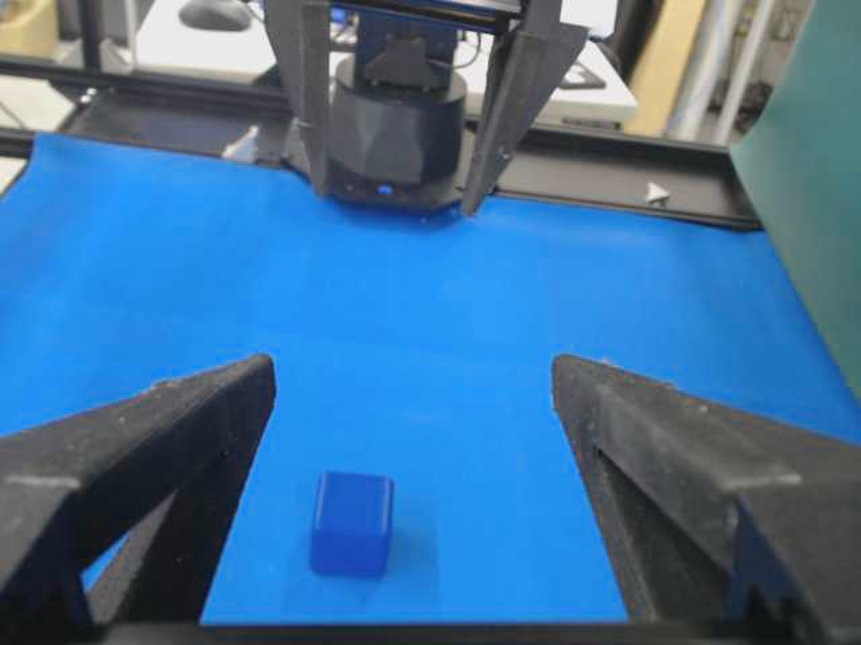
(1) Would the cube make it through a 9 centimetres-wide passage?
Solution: Yes.
